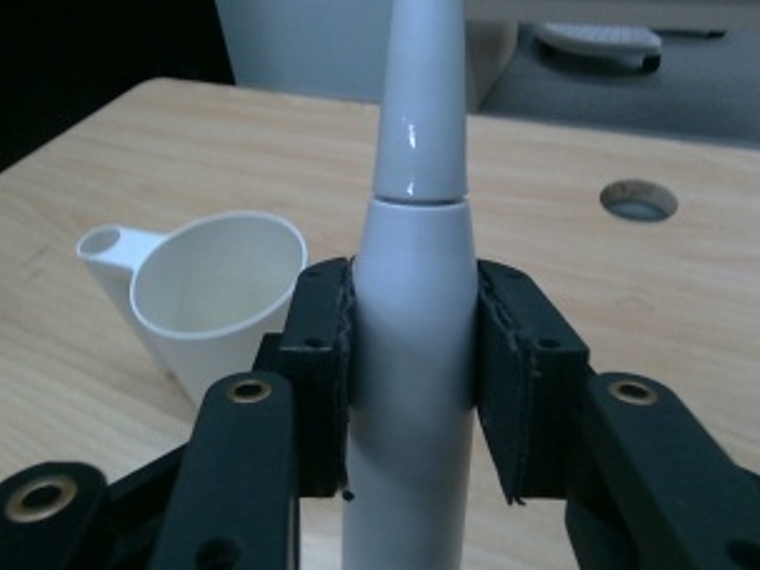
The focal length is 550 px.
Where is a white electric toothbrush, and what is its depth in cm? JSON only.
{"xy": [413, 263], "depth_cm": 8.8}
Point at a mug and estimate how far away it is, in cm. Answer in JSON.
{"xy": [198, 283], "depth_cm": 25.3}
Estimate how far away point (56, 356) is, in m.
0.337
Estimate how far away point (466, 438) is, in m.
0.098
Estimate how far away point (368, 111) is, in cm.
51.6
